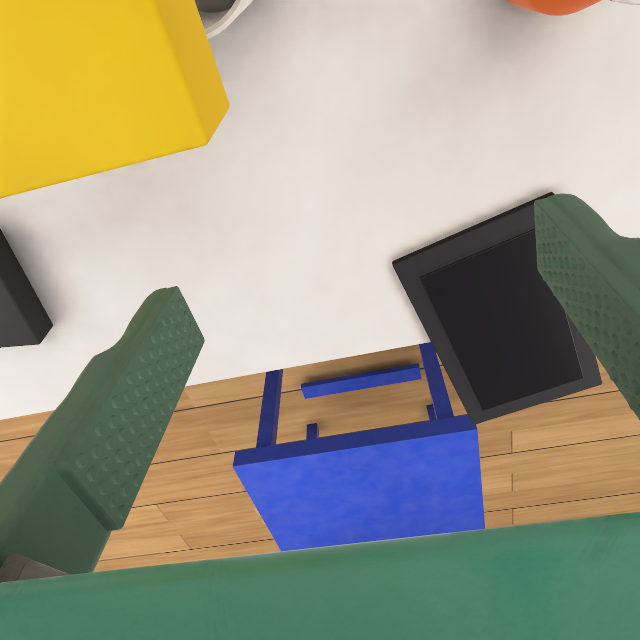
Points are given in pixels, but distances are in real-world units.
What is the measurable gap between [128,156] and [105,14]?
41mm

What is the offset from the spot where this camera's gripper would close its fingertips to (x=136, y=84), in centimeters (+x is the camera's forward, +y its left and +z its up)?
(0.5, 6.6, 6.0)

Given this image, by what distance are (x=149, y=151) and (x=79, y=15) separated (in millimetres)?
40

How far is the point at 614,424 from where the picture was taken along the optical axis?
5.324ft

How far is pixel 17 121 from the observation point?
157 mm

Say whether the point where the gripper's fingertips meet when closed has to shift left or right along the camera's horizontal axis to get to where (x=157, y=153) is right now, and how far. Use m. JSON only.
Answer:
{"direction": "left", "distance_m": 0.064}

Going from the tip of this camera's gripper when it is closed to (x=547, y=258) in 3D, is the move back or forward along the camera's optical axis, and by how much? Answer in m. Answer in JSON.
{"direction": "back", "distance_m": 0.020}

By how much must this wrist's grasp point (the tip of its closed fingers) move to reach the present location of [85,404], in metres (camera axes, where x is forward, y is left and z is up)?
(-0.039, 0.061, -0.031)

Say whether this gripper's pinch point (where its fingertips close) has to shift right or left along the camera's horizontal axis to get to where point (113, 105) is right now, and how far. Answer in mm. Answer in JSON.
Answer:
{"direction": "left", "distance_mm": 75}

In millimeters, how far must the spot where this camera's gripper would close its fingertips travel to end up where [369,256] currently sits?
257

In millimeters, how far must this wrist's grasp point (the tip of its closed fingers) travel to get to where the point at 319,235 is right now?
247

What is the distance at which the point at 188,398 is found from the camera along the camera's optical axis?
61.32 inches

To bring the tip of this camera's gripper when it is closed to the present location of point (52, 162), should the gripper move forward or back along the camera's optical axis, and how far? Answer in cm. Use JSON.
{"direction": "forward", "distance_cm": 1.9}

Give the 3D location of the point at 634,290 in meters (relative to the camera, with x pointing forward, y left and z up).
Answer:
(0.087, -0.057, 0.005)

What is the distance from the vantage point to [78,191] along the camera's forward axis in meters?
0.365

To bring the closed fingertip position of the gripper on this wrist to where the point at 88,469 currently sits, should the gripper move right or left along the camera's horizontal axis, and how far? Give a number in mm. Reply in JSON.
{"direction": "left", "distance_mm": 56}

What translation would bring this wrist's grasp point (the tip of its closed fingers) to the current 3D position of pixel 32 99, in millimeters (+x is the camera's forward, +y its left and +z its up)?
(7, 100, 57)

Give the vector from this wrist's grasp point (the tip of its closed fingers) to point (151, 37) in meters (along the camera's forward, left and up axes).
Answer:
(-0.003, 0.059, 0.070)

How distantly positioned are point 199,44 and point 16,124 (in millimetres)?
67

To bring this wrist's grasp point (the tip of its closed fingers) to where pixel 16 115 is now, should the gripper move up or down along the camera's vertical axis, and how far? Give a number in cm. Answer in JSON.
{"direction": "up", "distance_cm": 5.3}
